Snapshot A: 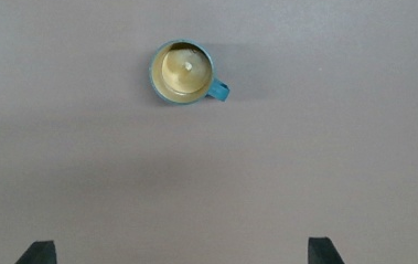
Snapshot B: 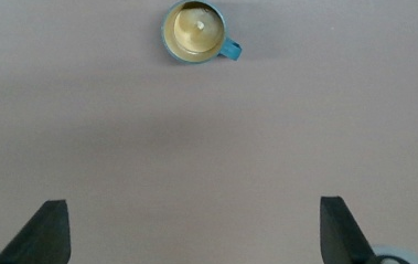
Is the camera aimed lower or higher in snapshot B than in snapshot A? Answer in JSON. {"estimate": "lower"}
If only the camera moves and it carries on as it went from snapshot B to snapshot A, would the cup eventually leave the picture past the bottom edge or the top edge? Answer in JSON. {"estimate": "the bottom edge"}
